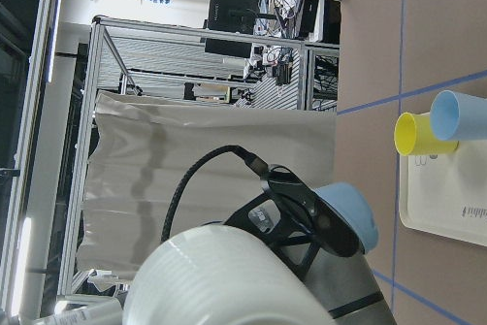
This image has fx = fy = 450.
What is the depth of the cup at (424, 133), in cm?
78.5
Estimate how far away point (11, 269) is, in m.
1.257
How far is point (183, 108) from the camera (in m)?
1.928
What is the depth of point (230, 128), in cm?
193.2
